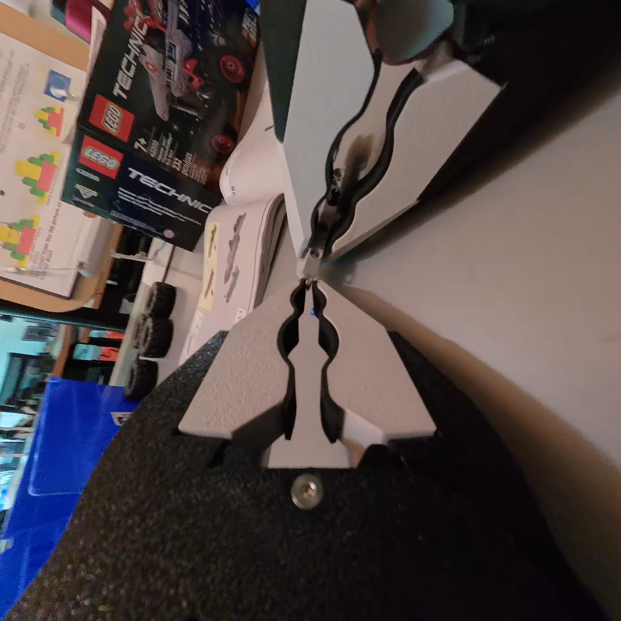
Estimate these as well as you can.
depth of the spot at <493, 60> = 3 inches
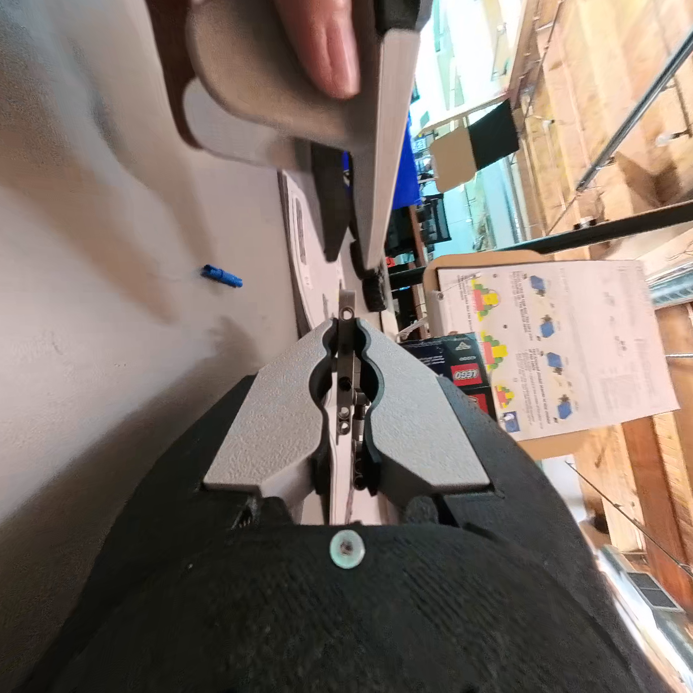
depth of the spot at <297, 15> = 3 inches
